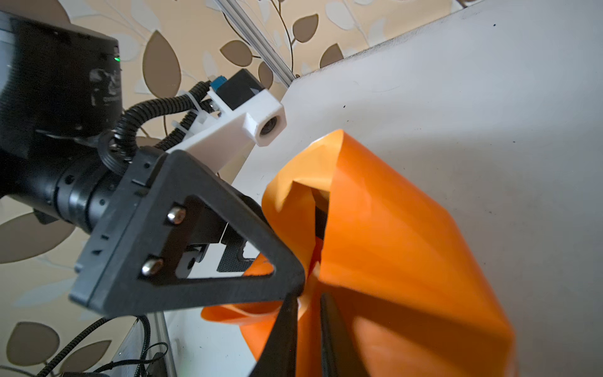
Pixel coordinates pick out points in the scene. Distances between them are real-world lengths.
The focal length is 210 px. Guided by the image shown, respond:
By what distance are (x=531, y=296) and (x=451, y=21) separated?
39.5 centimetres

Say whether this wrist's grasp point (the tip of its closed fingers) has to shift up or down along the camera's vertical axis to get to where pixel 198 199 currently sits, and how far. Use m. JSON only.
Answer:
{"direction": "up", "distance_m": 0.043}

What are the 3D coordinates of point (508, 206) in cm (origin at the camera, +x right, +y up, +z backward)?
(17.4, -1.9, -18.4)

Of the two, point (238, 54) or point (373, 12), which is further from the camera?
point (238, 54)

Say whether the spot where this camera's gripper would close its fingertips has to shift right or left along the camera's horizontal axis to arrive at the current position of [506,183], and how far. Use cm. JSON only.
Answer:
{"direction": "right", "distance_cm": 18.2}

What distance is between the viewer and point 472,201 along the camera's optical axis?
203mm

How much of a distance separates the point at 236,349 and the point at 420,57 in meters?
0.514

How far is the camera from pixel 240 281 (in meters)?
0.096

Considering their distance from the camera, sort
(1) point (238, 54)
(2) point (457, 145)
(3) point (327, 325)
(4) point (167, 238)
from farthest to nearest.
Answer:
(1) point (238, 54), (2) point (457, 145), (4) point (167, 238), (3) point (327, 325)

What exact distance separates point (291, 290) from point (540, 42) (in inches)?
14.24

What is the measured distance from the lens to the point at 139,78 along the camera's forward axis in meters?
0.506

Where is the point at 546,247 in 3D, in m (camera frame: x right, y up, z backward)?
(0.179, -0.045, -0.158)

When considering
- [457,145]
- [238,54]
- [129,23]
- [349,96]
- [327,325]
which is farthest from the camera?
[238,54]

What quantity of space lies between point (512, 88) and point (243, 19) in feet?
2.202

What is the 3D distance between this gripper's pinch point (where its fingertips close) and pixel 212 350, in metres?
0.340

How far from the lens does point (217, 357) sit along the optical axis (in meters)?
0.317

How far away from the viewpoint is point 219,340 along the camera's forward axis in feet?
1.085

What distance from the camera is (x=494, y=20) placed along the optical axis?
295mm

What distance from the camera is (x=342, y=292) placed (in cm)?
8.4

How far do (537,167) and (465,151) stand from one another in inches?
2.28

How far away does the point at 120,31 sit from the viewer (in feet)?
1.561

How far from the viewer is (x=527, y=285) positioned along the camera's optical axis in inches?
6.09

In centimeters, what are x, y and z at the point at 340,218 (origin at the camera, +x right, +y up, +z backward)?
(1.4, -1.4, -9.0)

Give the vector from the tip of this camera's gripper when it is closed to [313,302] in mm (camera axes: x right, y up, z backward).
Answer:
(3, 3, 4)

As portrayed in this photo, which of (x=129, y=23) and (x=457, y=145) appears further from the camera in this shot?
(x=129, y=23)

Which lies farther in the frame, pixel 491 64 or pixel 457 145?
pixel 491 64

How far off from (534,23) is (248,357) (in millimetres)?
533
